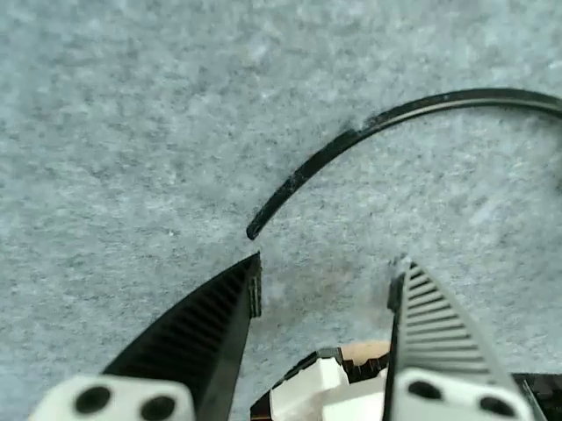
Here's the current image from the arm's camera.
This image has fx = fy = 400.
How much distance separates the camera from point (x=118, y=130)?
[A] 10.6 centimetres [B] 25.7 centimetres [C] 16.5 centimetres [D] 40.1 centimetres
A
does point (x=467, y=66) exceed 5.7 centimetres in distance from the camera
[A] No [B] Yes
B
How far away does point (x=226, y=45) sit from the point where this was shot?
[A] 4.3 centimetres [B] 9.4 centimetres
B
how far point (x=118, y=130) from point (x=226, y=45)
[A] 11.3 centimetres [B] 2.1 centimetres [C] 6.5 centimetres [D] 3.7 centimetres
D
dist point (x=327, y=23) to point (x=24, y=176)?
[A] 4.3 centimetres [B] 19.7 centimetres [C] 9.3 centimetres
C
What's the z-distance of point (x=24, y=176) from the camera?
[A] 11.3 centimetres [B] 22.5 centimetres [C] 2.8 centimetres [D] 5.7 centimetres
A
